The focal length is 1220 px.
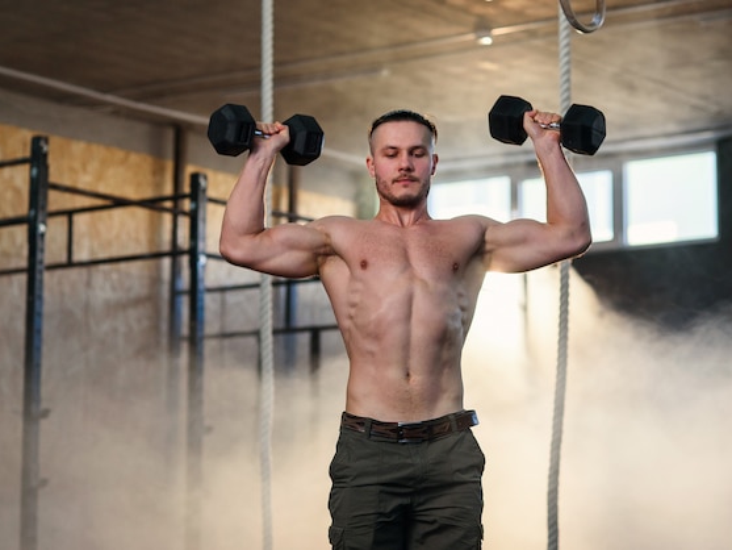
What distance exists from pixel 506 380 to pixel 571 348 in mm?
613

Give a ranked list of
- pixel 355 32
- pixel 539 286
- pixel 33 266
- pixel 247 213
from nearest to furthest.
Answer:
pixel 247 213, pixel 33 266, pixel 355 32, pixel 539 286

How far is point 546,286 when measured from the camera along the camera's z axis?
31.6ft

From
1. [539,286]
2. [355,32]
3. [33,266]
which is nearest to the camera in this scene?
[33,266]

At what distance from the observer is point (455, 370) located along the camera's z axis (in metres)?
2.56

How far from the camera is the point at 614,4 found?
6373mm

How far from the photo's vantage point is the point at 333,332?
10024 mm

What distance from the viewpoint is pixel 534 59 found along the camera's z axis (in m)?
7.36

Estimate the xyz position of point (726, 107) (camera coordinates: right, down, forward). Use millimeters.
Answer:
(2515, -1170, 8512)

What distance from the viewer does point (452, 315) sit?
8.43 feet

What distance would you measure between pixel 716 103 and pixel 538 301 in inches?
81.2

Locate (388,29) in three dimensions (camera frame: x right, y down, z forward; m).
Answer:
(0.12, -1.36, 6.78)

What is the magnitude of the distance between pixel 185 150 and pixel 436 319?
6724 mm

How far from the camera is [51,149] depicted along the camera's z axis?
8199mm

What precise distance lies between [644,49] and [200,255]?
9.94ft

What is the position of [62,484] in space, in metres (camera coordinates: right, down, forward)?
(-1.89, 1.31, 7.60)

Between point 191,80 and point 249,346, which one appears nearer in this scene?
point 191,80

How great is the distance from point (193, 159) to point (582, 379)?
3.31m

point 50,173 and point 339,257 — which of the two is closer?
point 339,257

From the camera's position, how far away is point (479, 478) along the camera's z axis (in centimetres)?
249

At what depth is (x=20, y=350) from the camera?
7.84m

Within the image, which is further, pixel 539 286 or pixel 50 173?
pixel 539 286

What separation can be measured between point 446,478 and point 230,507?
16.1ft
